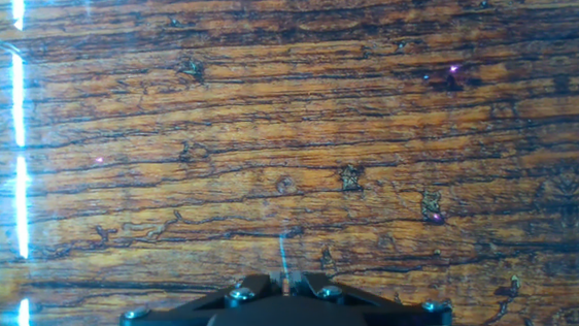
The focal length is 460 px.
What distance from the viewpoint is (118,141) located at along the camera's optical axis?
0.433m

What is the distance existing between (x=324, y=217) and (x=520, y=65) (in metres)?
0.226

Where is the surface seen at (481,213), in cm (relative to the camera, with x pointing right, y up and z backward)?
(17.4, -4.5, -42.3)

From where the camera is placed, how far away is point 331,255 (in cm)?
42.7

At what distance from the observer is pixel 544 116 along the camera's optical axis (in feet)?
1.379

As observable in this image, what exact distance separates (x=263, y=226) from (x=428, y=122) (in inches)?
7.04

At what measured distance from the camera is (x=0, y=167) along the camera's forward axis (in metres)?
0.437

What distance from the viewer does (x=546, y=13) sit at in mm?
420

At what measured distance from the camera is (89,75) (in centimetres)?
43.3

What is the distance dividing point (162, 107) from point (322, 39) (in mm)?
162

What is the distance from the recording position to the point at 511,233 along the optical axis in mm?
422

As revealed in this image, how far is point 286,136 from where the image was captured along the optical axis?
428 millimetres

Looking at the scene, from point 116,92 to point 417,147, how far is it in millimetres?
282

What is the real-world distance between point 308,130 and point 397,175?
3.59 inches

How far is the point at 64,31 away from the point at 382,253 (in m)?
0.358

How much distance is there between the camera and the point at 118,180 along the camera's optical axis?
433mm

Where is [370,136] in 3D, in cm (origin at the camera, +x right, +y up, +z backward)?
(7.4, 2.4, -42.6)

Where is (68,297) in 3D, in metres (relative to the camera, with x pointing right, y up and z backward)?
(-0.203, -0.123, -0.435)
